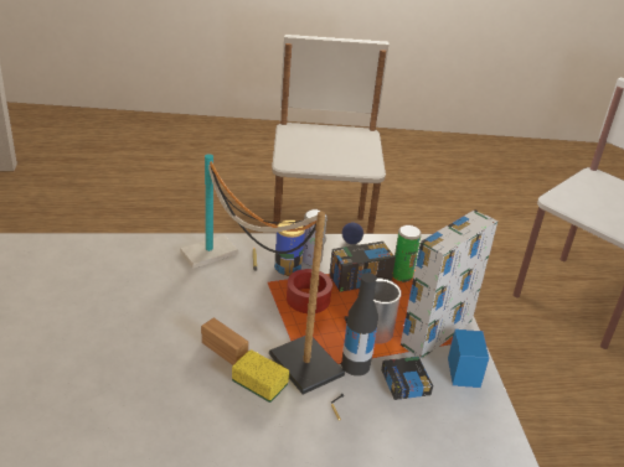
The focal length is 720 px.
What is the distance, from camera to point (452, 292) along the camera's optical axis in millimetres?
1484

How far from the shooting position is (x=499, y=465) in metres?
1.33

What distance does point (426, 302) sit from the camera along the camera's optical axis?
4.773 ft

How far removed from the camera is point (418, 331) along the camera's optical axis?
1502 millimetres

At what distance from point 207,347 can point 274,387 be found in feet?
0.65

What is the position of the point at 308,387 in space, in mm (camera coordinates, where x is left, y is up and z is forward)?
(8, -301, 1428)

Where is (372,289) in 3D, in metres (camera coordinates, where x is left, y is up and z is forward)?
(-0.115, -0.105, 1.372)

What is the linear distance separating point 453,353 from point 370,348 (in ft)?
0.59

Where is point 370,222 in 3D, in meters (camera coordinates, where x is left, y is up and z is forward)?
(-0.232, 0.044, 2.886)

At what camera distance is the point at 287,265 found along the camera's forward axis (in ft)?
5.60

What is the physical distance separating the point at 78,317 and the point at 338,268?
586 mm

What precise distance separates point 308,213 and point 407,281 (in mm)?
289

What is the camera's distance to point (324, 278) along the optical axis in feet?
5.42

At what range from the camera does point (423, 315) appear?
147.3 cm

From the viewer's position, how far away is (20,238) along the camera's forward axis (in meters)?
1.77

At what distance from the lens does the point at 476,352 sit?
4.737 feet

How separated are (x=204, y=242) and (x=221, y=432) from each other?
22.63 inches
